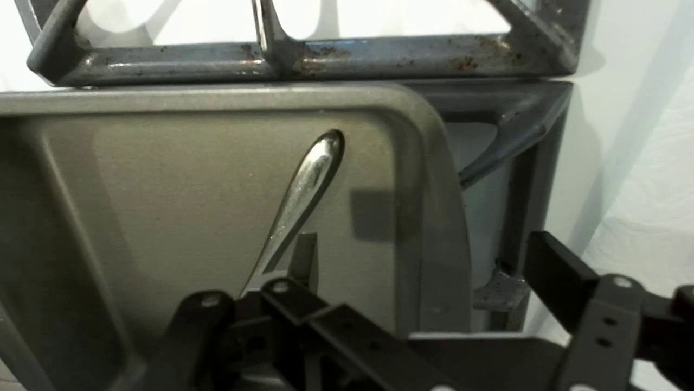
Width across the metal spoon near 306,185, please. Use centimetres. about 1.5 cm
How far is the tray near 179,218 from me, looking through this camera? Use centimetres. about 21.1 cm
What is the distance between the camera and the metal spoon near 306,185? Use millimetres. about 187 mm
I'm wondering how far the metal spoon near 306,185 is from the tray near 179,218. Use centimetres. about 7.6 cm
